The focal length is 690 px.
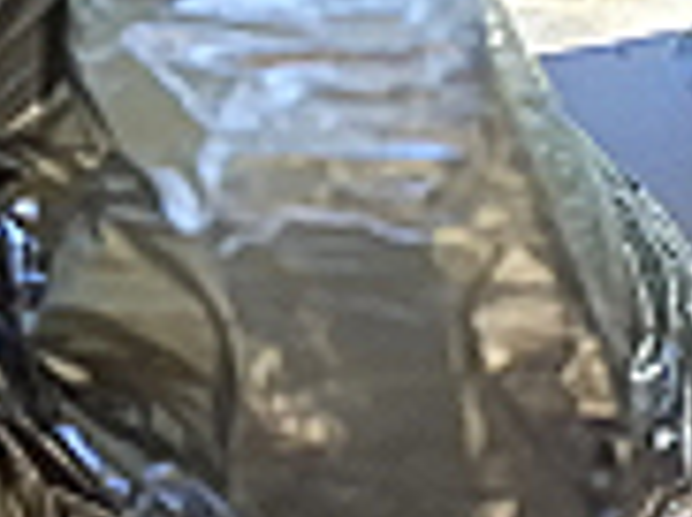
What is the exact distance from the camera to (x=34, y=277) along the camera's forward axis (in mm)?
136

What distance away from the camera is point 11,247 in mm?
138

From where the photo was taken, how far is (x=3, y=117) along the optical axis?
134mm

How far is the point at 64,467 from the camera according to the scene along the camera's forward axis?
12.9 centimetres

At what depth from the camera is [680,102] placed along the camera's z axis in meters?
0.582
